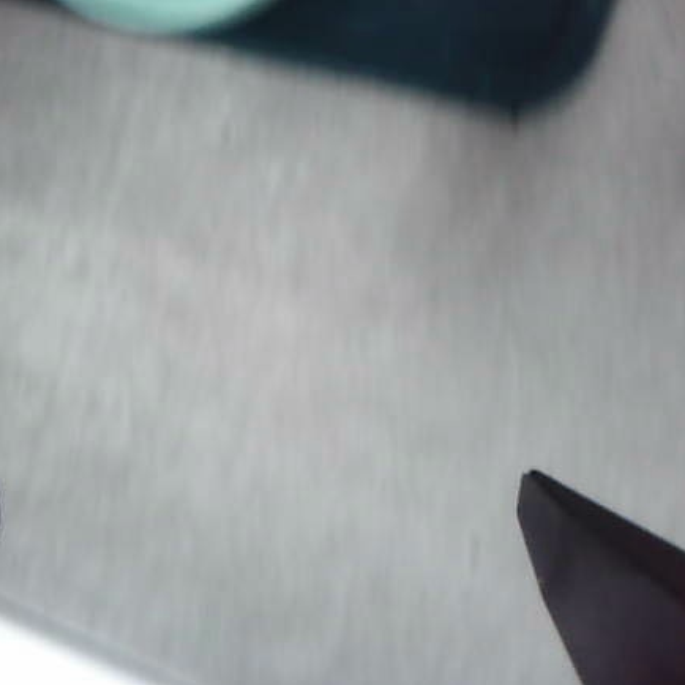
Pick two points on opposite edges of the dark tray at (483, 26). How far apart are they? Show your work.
True span ≈ 12.8 cm
Edges: (226, 29), (602, 29)
Span in pixels = 602 - 226 = 376 px
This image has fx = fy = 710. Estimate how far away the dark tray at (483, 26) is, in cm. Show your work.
Distance = focal length * true span / span in pixels = 710 * 12.8 / 376 = 24.2 cm
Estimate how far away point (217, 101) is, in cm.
27.2
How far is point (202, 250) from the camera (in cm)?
28.1
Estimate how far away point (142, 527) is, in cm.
30.2
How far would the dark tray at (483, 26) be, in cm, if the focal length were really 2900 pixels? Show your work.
Distance = focal length * true span / span in pixels = 2900 * 12.8 / 376 = 98.7 cm
